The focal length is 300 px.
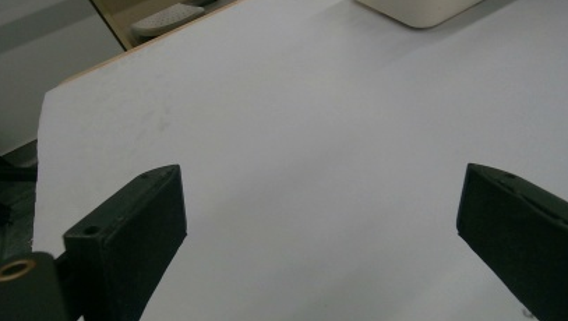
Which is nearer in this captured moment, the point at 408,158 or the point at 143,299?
the point at 143,299

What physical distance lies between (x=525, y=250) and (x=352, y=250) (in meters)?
0.105

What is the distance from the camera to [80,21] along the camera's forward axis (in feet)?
3.658

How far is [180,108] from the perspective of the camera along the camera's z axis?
0.956 ft

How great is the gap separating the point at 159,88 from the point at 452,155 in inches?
11.13

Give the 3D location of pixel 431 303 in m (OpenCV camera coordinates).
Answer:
(0.071, 0.069, 0.144)

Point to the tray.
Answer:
(426, 2)

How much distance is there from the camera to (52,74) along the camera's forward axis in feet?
3.801

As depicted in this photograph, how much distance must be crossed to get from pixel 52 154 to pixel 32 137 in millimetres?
1269

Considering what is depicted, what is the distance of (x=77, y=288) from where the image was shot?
0.062m

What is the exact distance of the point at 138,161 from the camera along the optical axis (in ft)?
0.840

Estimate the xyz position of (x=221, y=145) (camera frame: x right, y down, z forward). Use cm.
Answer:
(-5.1, -1.2, 24.6)

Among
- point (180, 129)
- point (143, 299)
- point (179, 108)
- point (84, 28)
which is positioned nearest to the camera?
point (143, 299)

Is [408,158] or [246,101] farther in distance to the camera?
[246,101]

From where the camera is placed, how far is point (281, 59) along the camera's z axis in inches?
12.08

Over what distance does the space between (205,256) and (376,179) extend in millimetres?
118

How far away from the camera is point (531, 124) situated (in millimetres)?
195

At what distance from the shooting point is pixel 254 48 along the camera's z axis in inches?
13.05
